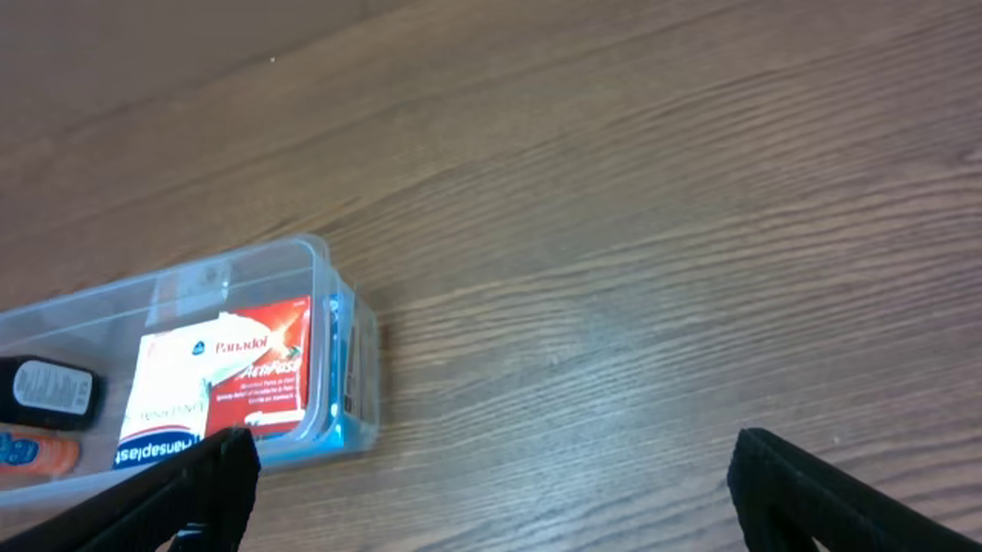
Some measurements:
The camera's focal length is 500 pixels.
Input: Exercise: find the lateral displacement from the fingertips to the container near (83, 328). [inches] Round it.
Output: Left 12 inches.
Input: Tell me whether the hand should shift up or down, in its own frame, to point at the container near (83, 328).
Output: Down.
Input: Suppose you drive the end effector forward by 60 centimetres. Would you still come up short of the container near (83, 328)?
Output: No.
